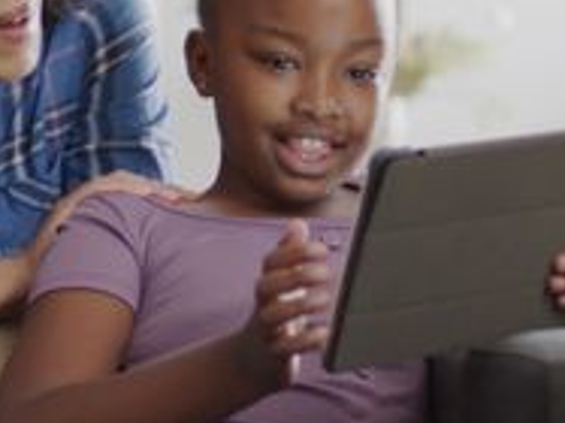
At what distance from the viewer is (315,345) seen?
56.4 inches

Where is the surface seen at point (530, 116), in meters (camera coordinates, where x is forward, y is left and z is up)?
(5.27, -0.53, 0.21)

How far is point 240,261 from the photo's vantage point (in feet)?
5.60

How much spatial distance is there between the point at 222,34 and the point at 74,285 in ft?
0.68

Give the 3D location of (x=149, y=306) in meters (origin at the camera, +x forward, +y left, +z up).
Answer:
(1.70, 0.09, -0.07)

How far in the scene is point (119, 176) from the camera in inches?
72.2

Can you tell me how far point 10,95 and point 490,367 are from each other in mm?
562

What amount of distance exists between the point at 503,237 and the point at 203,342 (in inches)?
7.8

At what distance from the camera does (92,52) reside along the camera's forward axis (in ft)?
6.44

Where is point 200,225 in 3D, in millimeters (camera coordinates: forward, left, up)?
(1734, 58, -10)

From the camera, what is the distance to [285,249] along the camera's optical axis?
1.40 metres

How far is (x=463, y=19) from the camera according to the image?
5.26 meters

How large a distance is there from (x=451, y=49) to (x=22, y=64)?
3.33 meters

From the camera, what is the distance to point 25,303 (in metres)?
1.81

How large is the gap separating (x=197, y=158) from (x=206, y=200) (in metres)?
3.42

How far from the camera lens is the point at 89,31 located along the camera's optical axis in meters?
1.97

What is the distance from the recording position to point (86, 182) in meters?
1.91
